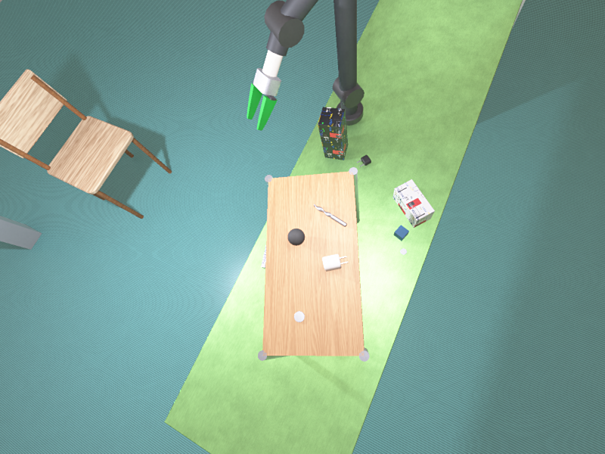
What's the depth to the box near (x=333, y=132)? Don't use digits.
=> Forty-two inches.
So how far away from us is the cube near (x=401, y=232) in this picture? Don't use digits.
=> Forty-two inches.
In the actual world, the spot at pixel (x=601, y=359) is how far from the spot at pixel (x=353, y=103)? Don't use digits.
=> Sixty-eight inches.
